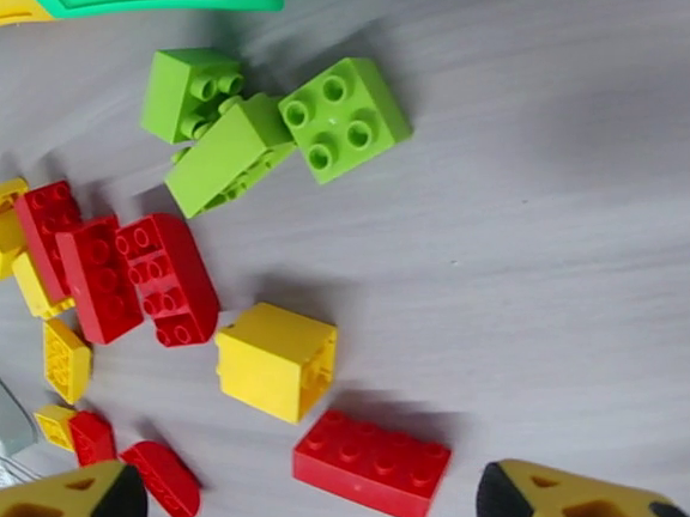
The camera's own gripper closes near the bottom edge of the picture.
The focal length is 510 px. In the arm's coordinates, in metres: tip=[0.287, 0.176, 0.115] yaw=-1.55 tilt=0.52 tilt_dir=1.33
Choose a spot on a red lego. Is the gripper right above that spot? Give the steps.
Red lego: at (388, 472)
Where the gripper would land: (467, 292)
Error right in the image ≈ -0.016 m
Error up in the image ≈ -0.074 m
Image right, in the arm's axes = (cos(yaw), sin(yaw)) = (cos(-1.55), sin(-1.55)) = (0.021, -1.000)
Image up, in the arm's axes = (-sin(yaw), cos(yaw)) = (1.000, 0.021)
Move = error right * image right + error up * image up = -0.016 * (0.021, -1.000) + (-0.074) * (1.000, 0.021) = (-0.074, 0.014) m
Target = tip + move = (0.287, 0.176) + (-0.074, 0.014) = (0.213, 0.190) m
Length of the move = sqrt((-0.074)^2 + 0.014^2) = 0.075 m
Lined up (within 0.02 m)? 0.075 >= 0.02, so no
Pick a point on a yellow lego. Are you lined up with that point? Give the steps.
Yellow lego: at (274, 365)
Where the gripper would land: (467, 292)
Error right in the image ≈ -0.062 m
Error up in the image ≈ -0.031 m
Image right, in the arm's axes = (cos(yaw), sin(yaw)) = (cos(-1.55), sin(-1.55)) = (0.021, -1.000)
Image up, in the arm's axes = (-sin(yaw), cos(yaw)) = (1.000, 0.021)
Move = error right * image right + error up * image up = -0.062 * (0.021, -1.000) + (-0.031) * (1.000, 0.021) = (-0.032, 0.061) m
Target = tip + move = (0.287, 0.176) + (-0.032, 0.061) = (0.255, 0.237) m
Length of the move = sqrt((-0.032)^2 + 0.061^2) = 0.069 m
Lined up (within 0.02 m)? 0.069 >= 0.02, so no
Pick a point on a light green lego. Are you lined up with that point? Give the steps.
Light green lego: at (345, 117)
Where the gripper would land: (467, 292)
Error right in the image ≈ -0.039 m
Error up in the image ≈ 0.061 m
Image right, in the arm's axes = (cos(yaw), sin(yaw)) = (cos(-1.55), sin(-1.55)) = (0.021, -1.000)
Image up, in the arm's axes = (-sin(yaw), cos(yaw)) = (1.000, 0.021)
Move = error right * image right + error up * image up = -0.039 * (0.021, -1.000) + 0.061 * (1.000, 0.021) = (0.060, 0.040) m
Target = tip + move = (0.287, 0.176) + (0.060, 0.040) = (0.347, 0.216) m
Length of the move = sqrt(0.060^2 + 0.040^2) = 0.072 m
Lined up (within 0.02 m)? 0.072 >= 0.02, so no
